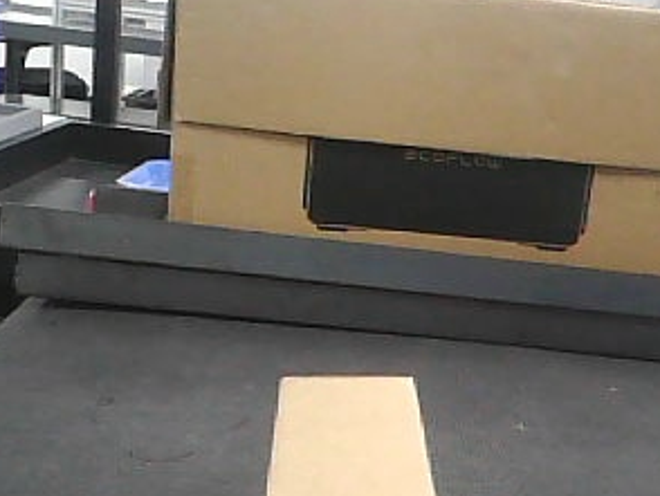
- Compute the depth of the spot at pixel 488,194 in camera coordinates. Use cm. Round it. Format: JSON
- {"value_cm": 97}
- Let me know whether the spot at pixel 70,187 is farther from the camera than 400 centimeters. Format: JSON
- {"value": false}
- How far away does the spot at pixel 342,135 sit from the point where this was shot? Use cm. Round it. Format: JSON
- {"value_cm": 95}
